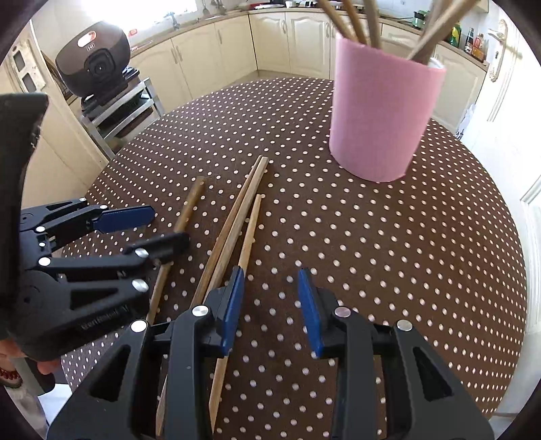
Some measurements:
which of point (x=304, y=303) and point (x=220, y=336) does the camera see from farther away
Looks like point (x=304, y=303).
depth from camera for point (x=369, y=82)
Roughly 9.8 centimeters.
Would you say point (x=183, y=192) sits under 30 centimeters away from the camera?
Yes
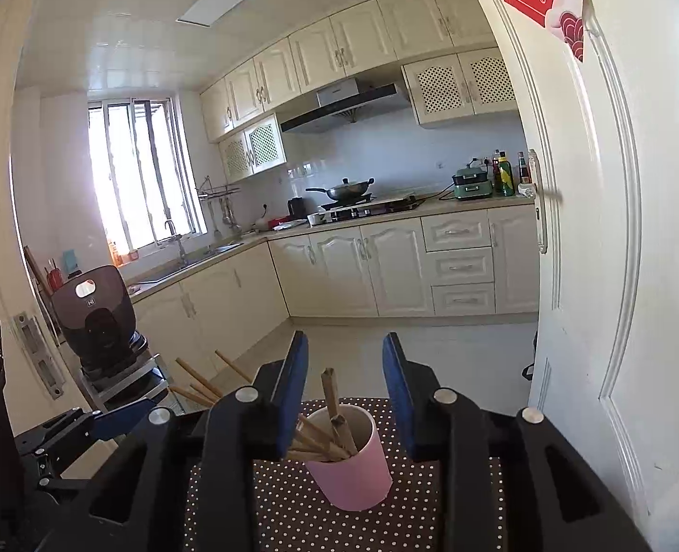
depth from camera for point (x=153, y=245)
Roughly 197.5 centimeters.
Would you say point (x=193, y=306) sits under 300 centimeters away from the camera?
Yes
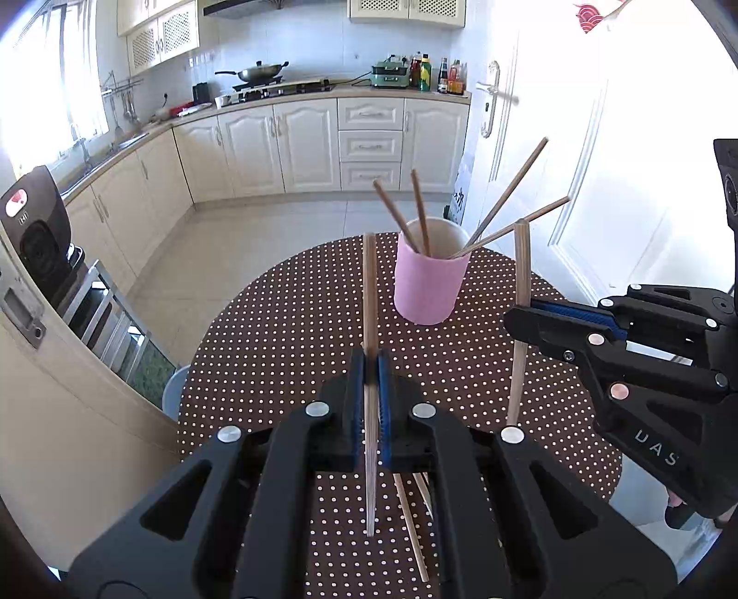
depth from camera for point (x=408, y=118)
Roughly 149.9 centimeters.
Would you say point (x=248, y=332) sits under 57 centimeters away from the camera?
Yes
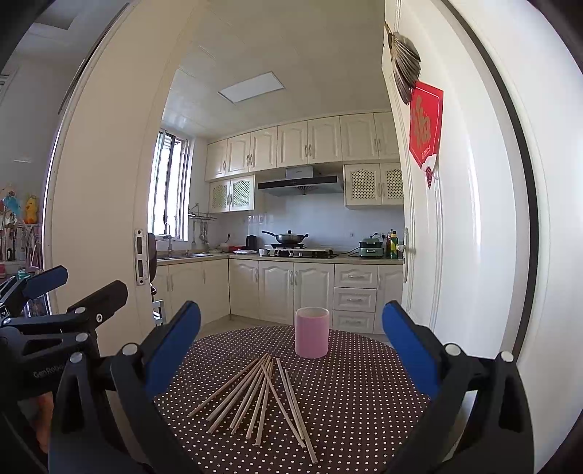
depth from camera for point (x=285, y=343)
Roughly 55.0 centimeters.
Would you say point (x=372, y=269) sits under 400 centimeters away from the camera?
Yes
